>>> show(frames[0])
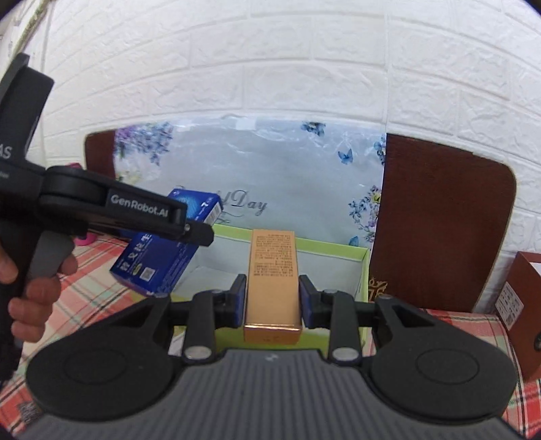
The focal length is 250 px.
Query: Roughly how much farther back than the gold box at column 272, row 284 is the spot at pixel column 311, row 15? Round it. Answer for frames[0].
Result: 14 cm
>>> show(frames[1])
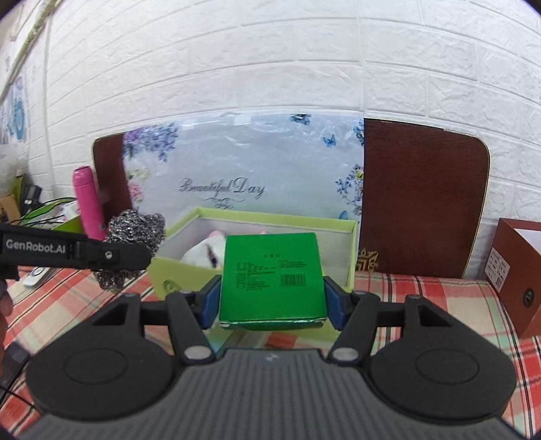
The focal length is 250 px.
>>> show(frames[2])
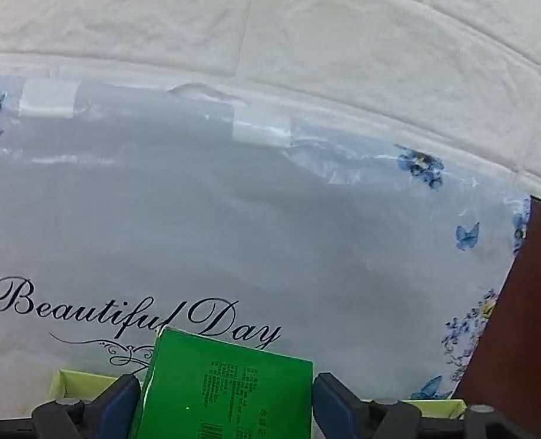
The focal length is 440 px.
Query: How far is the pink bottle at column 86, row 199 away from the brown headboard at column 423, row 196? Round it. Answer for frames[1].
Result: 71 cm
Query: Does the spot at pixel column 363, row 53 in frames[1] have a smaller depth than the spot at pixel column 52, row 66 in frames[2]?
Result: No
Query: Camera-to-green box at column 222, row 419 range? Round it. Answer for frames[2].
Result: 13 cm
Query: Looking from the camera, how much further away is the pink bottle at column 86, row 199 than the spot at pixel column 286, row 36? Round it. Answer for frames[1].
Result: 18 cm
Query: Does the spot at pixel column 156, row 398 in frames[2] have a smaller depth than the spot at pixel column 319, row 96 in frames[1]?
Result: Yes
